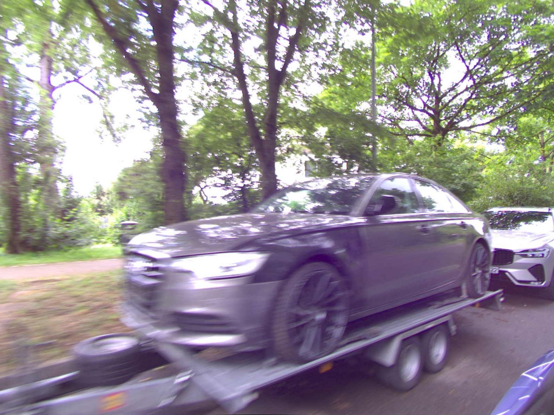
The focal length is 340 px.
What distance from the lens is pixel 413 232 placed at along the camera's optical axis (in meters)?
3.16

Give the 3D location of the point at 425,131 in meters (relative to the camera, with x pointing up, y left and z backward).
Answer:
(3.19, -6.42, -15.27)

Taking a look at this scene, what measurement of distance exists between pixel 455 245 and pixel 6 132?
12.0 m

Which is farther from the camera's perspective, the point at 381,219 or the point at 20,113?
the point at 20,113

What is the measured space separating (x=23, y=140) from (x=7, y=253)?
124 inches

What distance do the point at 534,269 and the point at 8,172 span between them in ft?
43.1

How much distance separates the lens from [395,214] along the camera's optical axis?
3.10 meters

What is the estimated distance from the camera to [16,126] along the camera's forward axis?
32.3 feet

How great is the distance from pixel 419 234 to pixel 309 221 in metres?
1.26

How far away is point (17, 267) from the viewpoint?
25.4ft

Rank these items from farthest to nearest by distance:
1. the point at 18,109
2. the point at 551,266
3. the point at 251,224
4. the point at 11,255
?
the point at 18,109 → the point at 11,255 → the point at 551,266 → the point at 251,224

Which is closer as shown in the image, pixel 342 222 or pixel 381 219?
pixel 342 222

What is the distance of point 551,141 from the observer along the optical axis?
20643 mm

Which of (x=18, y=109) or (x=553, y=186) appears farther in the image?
(x=553, y=186)

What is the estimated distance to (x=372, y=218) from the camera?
2.84m

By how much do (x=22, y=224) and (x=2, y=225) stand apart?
1.83 feet

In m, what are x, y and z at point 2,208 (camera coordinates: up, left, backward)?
(-0.02, 7.59, -9.08)

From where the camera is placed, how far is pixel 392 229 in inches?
116

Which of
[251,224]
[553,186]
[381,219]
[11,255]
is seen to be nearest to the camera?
[251,224]

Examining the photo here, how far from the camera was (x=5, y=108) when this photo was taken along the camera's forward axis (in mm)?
9868

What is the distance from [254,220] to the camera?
2.58 m

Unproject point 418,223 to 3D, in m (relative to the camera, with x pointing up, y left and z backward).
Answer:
(-0.14, -1.33, -3.32)

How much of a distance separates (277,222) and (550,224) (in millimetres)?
8029
